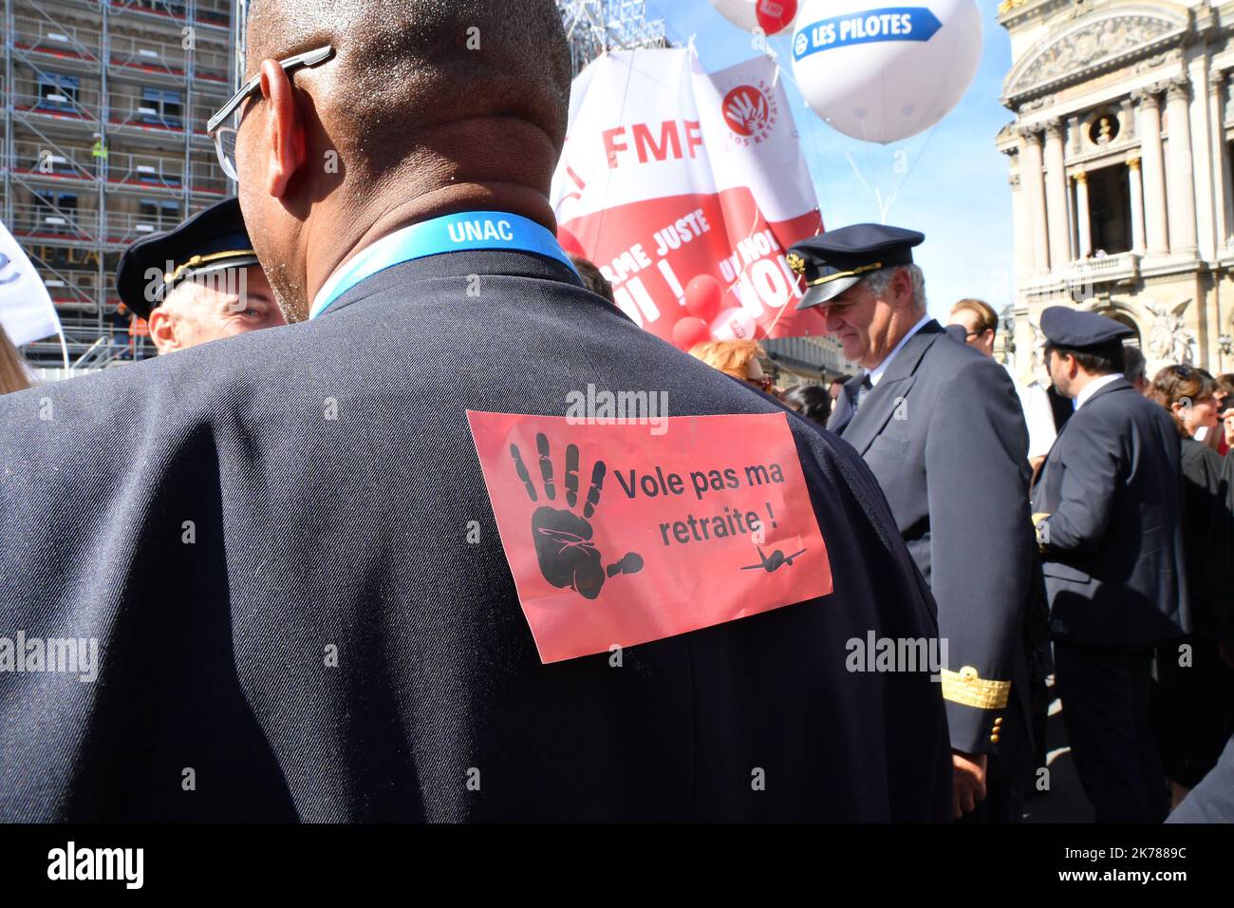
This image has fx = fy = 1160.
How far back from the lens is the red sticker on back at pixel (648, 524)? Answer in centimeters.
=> 55.3
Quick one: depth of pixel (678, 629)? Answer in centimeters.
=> 54.5
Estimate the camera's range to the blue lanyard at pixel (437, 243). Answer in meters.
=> 0.582
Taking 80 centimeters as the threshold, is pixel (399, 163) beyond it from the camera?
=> no
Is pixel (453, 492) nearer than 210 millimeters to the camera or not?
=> no
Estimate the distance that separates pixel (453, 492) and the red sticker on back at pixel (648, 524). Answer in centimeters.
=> 9.7
